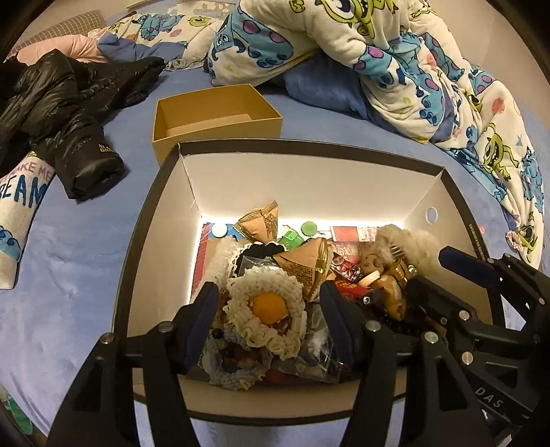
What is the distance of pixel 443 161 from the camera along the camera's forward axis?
0.408 m

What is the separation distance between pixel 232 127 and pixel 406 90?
1.352 feet

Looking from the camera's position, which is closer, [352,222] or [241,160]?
[241,160]

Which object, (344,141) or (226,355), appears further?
(344,141)

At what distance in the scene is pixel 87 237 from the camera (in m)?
0.233

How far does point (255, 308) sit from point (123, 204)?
0.880 feet

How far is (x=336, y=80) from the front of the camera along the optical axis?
39.3 cm

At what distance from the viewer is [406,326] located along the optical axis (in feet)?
0.547

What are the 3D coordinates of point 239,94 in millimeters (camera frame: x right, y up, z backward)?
(-63, 285, -374)

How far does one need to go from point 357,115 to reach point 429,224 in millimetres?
391

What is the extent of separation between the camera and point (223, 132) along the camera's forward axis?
27.2cm

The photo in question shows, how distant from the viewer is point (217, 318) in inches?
6.48

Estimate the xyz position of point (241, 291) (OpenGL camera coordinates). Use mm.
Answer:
(-21, -45, -151)

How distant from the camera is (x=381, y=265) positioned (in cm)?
18.9

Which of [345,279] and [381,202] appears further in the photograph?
[381,202]

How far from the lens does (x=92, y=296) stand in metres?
0.189

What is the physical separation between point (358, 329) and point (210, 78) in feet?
2.588
